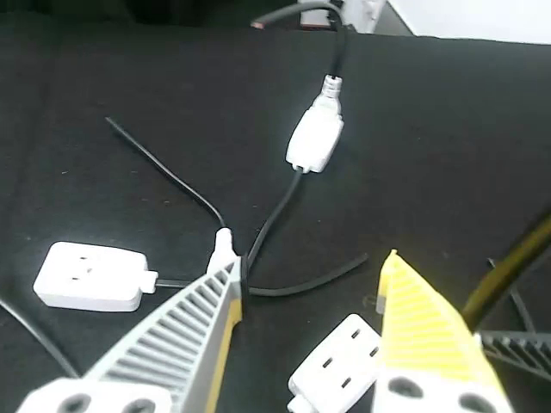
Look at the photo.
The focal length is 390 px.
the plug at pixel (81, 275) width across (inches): 1.3
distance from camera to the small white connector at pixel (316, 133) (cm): 28.4
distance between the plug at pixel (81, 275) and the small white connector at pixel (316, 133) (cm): 17.8
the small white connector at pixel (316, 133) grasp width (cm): 3.0
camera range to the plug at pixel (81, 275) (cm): 19.8
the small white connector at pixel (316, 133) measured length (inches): 2.4
